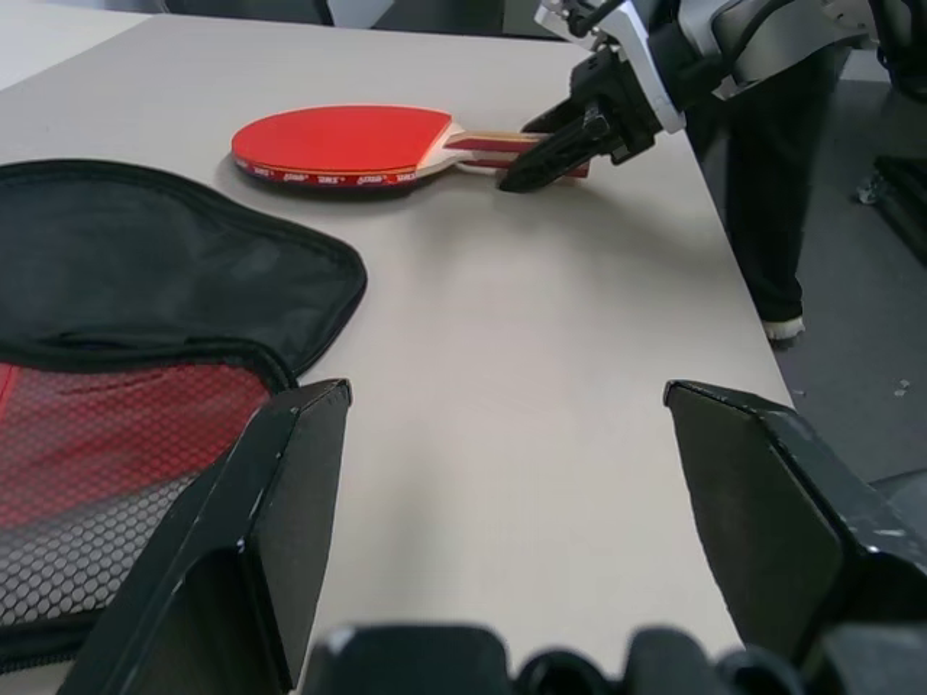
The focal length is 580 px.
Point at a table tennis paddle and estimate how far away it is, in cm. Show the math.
Location: (358, 145)
Edge pixels: (232, 146), (532, 146)
Apparent size = 532 − 232 = 300 px
True size ≈ 20.8 cm
Depth = focal length × true size / apparent size = 580 × 20.8 / 300 = 40.2 cm
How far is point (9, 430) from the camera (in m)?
0.227
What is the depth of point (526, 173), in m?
0.380
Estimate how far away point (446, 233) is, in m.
0.355
